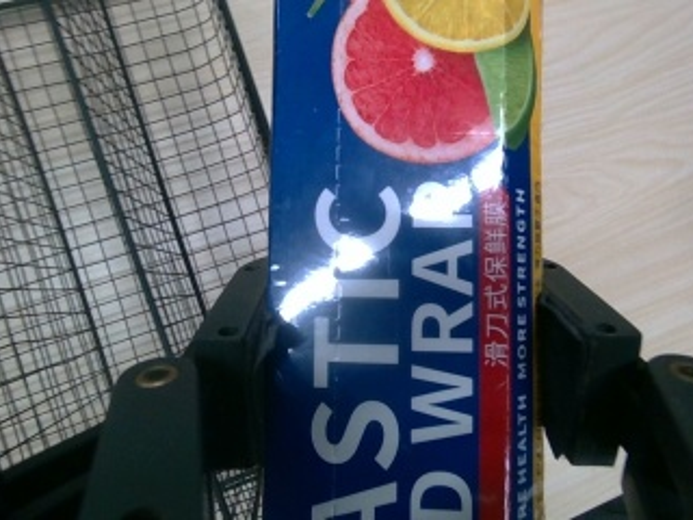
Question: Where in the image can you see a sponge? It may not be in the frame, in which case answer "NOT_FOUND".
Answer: NOT_FOUND

Question: need distance pixel column 425, row 495 to pixel column 390, row 206
(in centimeters) Answer in a sentence.
Answer: Taking depth into account, pixel column 425, row 495 and pixel column 390, row 206 are 4.9 cm apart.

Question: How much distance separates the camera from pixel column 410, row 159, in centimeters? Tell me briefly.
Answer: Pixel column 410, row 159 is at a depth of 8.2 cm.

Question: How far away from the viewer does the box at column 401, row 302 sit, in centimeters? Answer in a sentence. It may not be in the frame, in which case answer "NOT_FOUND".
Answer: In this image, the depth of the box at column 401, row 302 is roughly 8.0 cm.

